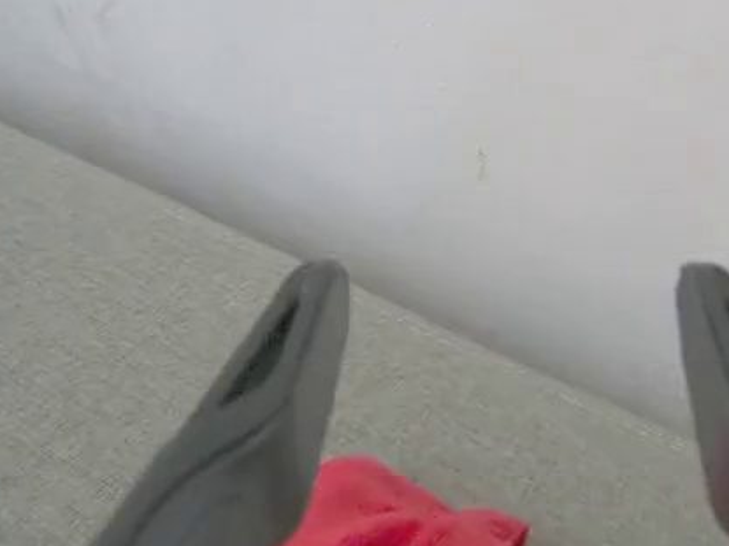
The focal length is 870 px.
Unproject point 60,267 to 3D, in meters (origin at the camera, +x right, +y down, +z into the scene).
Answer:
(-0.115, -0.003, 0.358)

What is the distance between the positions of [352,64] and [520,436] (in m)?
0.17

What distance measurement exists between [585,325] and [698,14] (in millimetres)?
181

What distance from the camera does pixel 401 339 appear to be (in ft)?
1.11

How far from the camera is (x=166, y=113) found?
1.591 ft

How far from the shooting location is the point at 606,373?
42.3 centimetres

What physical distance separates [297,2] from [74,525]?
8.50 inches

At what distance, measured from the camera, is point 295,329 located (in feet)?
0.32

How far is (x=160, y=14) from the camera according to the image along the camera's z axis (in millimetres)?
427

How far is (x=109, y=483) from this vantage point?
0.932ft

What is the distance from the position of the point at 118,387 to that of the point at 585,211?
19.0cm

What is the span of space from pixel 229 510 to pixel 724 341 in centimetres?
5.2

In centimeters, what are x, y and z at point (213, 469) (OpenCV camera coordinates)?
(-1.3, 1.7, 8.2)

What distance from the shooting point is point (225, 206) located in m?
0.51

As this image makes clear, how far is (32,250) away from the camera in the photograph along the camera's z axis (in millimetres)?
365

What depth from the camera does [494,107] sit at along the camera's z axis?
0.35 m

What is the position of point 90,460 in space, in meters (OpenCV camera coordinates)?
(-0.082, 0.057, 0.290)
